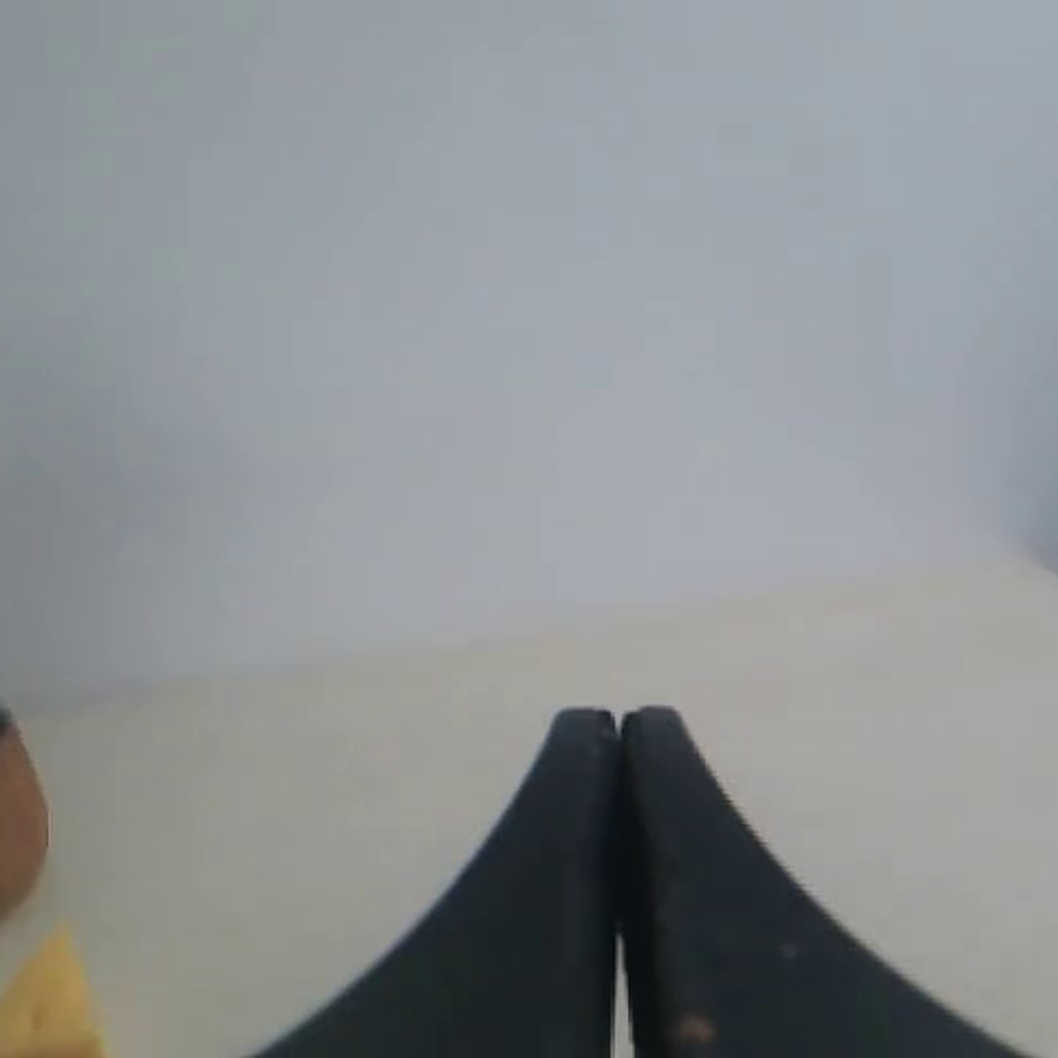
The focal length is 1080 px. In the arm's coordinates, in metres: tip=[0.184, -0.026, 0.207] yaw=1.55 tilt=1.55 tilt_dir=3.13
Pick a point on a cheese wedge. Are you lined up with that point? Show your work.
Cheese wedge: at (40, 1019)
Going straight down, the gripper lands: below the picture
Error right in the picture ≈ -0.213 m
Error up in the picture ≈ 0.189 m
Picture right, in the arm's axes = (cos(yaw), sin(yaw)) = (cos(1.55), sin(1.55)) = (0.021, 1.000)
Picture up, in the arm's axes = (-sin(yaw), cos(yaw)) = (-1.000, 0.021)
Move = error right · picture right + error up · picture up = -0.213 · (0.021, 1.000) + 0.189 · (-1.000, 0.021) = (-0.193, -0.209) m
Target = tip + move = (0.184, -0.026) + (-0.193, -0.209) = (-0.009, -0.235) m
Distance to move = √((-0.193)² + (-0.209)²) = 0.284 m
Lined up (within 0.02 m)? 0.284 ≥ 0.02, so no
